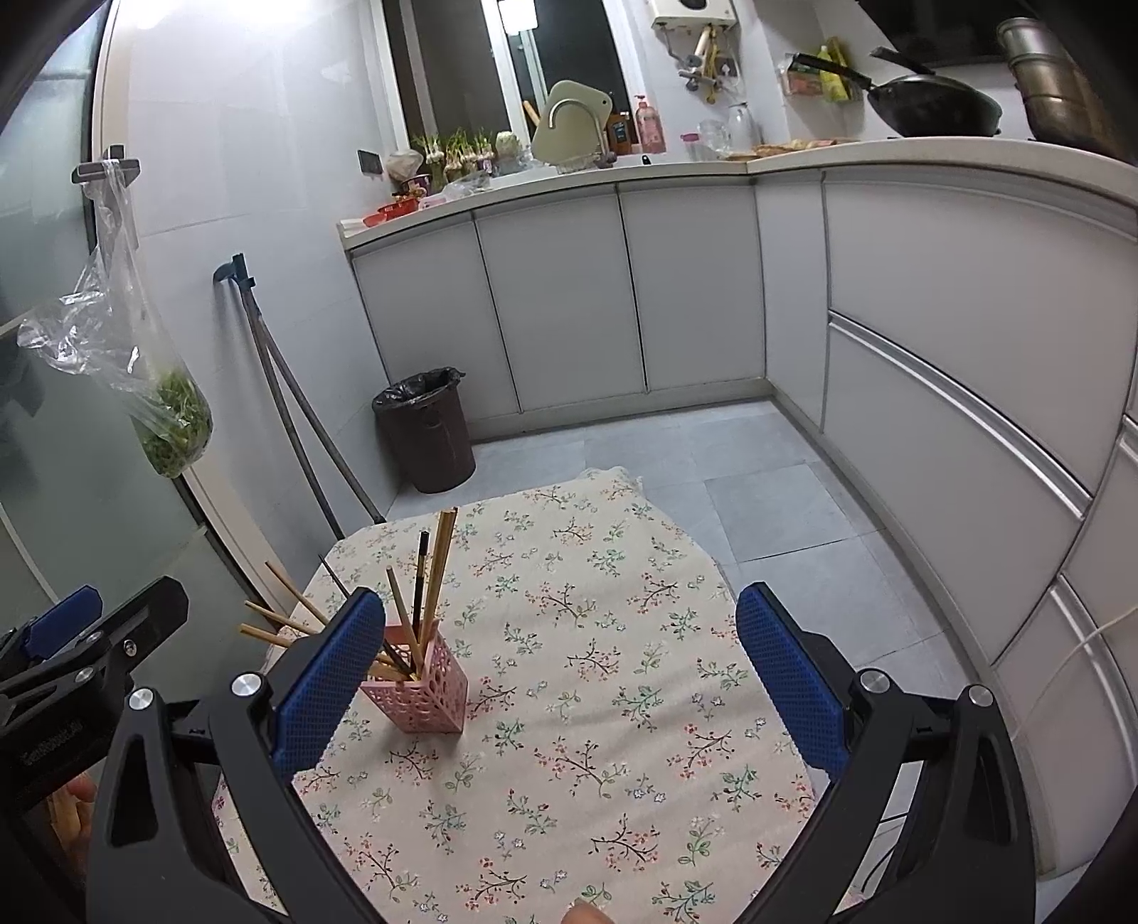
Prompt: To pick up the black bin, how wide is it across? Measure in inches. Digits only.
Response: 9.1

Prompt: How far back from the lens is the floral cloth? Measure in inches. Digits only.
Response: 12.5

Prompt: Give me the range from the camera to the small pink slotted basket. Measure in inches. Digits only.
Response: 13.6

